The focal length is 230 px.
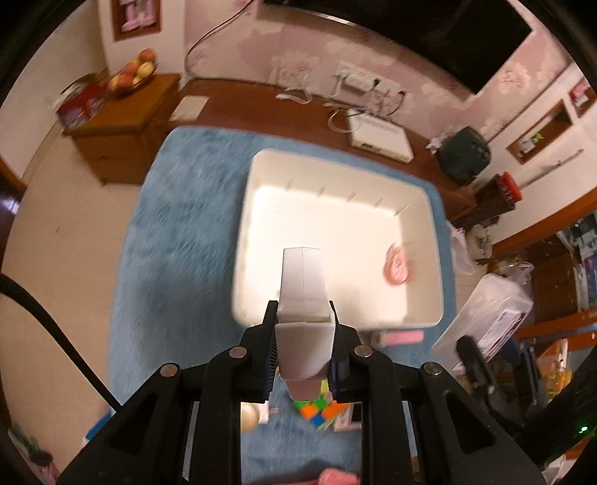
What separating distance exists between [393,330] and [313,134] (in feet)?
2.679

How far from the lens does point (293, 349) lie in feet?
0.262

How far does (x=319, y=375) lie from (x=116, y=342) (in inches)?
13.50

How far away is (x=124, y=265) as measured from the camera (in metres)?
0.287

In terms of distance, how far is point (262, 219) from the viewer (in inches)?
14.50

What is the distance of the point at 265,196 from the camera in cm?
38.3

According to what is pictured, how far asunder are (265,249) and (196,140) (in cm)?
26.7

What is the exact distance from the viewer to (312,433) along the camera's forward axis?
0.904 ft

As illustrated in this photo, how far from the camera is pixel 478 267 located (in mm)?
1423

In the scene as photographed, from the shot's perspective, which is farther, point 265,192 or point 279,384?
point 265,192

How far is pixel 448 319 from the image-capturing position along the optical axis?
400 millimetres

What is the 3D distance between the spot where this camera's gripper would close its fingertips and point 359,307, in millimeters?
258

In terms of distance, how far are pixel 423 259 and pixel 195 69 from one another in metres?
1.272

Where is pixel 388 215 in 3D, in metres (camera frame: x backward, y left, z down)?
(-0.438, -0.181, -0.068)

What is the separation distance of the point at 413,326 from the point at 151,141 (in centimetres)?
104.1

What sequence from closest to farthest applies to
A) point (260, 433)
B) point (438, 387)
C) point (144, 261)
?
point (438, 387) → point (260, 433) → point (144, 261)

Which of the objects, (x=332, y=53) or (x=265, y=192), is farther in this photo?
(x=332, y=53)

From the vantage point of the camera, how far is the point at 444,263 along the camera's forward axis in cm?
44.1

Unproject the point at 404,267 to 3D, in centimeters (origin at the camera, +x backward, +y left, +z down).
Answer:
(-38.9, -19.3, 3.3)

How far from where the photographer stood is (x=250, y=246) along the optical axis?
13.65 inches

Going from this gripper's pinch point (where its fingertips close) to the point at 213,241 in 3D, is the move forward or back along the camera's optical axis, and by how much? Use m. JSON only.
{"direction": "forward", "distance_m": 0.207}

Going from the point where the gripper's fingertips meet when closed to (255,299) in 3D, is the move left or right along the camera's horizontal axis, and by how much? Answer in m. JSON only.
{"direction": "left", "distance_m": 0.063}

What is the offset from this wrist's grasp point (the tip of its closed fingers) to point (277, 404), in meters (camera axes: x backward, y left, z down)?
(-0.152, 0.031, 0.195)

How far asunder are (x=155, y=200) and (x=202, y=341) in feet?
0.801

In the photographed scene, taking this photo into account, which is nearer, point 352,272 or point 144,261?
point 144,261

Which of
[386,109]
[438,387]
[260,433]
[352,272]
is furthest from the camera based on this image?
[386,109]

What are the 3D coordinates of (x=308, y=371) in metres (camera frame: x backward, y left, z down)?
(-0.083, -0.004, 0.049)
